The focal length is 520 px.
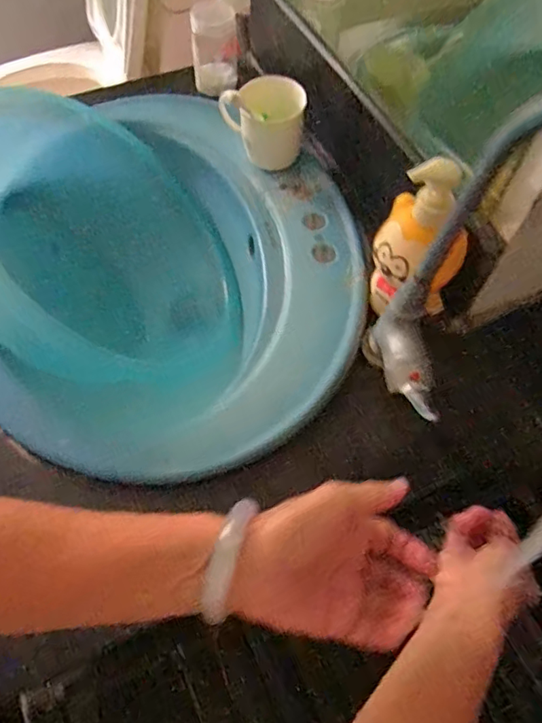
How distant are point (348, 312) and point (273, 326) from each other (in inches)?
3.16

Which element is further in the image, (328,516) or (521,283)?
(521,283)

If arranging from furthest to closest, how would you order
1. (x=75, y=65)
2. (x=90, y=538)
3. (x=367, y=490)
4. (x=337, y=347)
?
1. (x=75, y=65)
2. (x=337, y=347)
3. (x=367, y=490)
4. (x=90, y=538)

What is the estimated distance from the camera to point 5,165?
2.005 feet

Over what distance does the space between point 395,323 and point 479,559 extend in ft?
0.68

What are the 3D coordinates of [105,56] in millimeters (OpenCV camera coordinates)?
(-356, -657, 1119)

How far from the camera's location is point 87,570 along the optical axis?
0.915 ft

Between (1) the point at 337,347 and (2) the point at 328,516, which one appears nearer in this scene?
(2) the point at 328,516

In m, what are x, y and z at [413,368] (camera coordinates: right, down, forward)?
(0.126, 0.006, 0.461)

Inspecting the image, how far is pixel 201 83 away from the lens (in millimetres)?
757

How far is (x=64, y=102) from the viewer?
0.62m

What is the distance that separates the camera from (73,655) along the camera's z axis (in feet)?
1.38

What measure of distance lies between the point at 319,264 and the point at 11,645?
17.78 inches

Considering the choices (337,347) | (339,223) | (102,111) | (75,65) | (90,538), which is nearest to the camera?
(90,538)

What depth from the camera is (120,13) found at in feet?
3.49

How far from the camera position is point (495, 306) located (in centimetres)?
56.6

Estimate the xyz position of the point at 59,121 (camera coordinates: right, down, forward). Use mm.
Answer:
(-254, -288, 625)

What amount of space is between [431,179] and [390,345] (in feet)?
0.48

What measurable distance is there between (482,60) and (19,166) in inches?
26.52

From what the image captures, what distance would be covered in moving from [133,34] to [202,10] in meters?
0.52

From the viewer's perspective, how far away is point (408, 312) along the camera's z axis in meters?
0.46

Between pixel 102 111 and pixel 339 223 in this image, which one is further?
pixel 102 111

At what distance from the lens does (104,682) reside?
0.42 m
